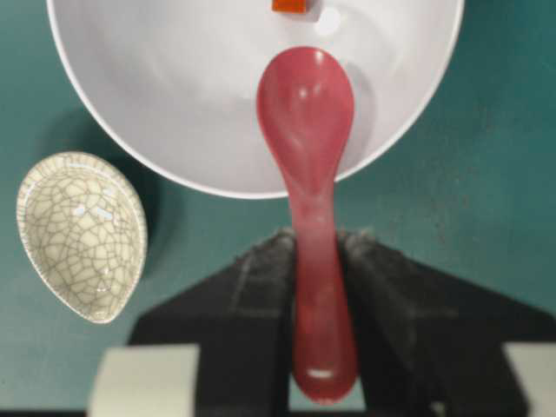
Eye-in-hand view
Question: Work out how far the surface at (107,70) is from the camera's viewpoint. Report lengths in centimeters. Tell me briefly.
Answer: In this image, the depth of the surface at (107,70) is roughly 22.7 centimeters.

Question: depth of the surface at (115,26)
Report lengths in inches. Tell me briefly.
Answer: The surface at (115,26) lies at roughly 9.2 inches from the camera.

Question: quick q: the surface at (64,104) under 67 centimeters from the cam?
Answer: yes

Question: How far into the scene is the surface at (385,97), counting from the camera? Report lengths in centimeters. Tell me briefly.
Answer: Along the camera's viewing axis, the surface at (385,97) is 22.9 centimeters out.

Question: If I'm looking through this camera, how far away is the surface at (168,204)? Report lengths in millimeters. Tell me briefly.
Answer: The surface at (168,204) appears at a camera distance of 297 millimeters.

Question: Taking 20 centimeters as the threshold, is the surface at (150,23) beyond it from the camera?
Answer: yes

